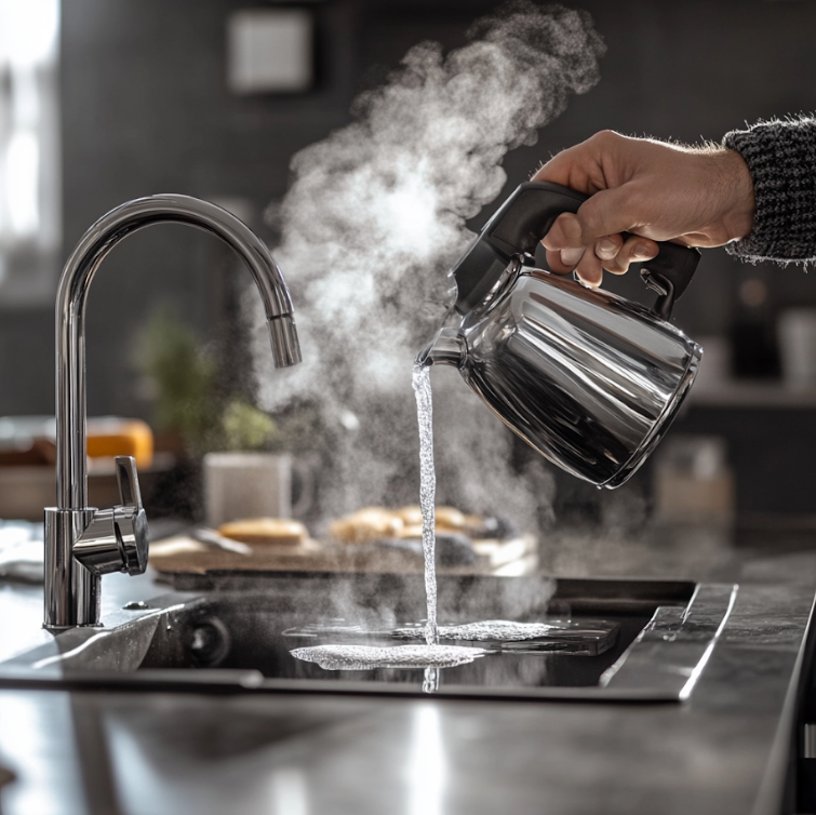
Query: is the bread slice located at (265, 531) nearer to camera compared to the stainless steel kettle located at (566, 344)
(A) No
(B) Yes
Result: (A)
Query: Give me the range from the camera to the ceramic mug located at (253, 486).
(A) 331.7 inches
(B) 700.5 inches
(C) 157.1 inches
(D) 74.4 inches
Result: (D)
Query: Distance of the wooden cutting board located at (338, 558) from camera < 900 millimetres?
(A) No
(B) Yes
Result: (A)
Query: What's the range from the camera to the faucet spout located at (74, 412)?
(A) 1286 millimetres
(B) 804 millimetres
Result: (A)
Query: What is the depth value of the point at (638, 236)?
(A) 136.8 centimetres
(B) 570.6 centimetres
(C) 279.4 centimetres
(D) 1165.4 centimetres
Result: (A)
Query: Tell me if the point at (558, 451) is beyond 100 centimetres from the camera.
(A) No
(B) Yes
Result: (B)
